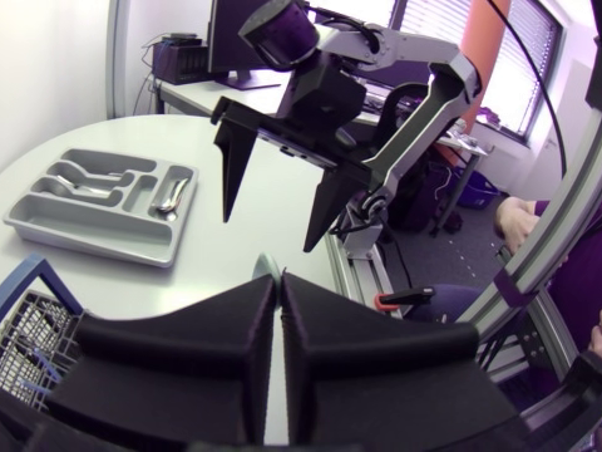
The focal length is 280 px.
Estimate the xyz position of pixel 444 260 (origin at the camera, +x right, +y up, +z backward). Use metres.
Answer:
(0.991, -0.250, -1.779)

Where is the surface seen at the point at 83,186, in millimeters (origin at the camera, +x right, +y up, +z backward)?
(-480, 79, -491)

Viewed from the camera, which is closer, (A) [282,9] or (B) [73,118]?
(A) [282,9]

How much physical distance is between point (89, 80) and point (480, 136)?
10.813 ft

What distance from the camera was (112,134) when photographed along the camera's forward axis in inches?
27.35

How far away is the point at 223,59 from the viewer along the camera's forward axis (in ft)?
3.576

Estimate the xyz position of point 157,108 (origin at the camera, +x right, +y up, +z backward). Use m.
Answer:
(-0.764, 0.622, -1.289)

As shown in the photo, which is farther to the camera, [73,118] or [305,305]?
[73,118]

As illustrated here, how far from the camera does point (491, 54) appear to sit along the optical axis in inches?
62.03

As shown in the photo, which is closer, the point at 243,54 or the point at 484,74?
the point at 243,54

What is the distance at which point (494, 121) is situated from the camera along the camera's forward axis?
2420mm

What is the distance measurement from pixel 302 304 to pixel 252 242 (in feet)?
1.492

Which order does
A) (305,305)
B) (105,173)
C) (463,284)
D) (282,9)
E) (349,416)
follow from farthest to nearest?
(463,284) → (105,173) → (282,9) → (305,305) → (349,416)

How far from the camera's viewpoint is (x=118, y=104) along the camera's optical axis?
781mm

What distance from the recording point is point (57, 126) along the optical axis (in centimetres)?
69.2

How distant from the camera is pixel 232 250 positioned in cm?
48.9

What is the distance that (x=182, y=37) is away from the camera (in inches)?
41.98

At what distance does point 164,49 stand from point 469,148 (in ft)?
5.937

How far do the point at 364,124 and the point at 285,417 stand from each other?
134.1cm

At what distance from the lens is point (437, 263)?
1.748m

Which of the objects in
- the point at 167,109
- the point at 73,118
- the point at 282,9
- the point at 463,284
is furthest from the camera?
the point at 463,284

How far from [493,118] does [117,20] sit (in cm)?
328.0

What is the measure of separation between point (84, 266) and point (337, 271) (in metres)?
0.434
